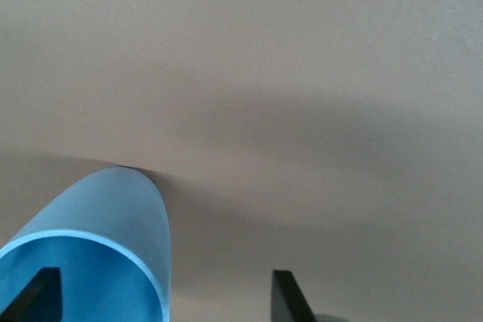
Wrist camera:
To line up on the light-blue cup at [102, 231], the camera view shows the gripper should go up.
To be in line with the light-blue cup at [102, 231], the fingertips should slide 0.03 m to the left.
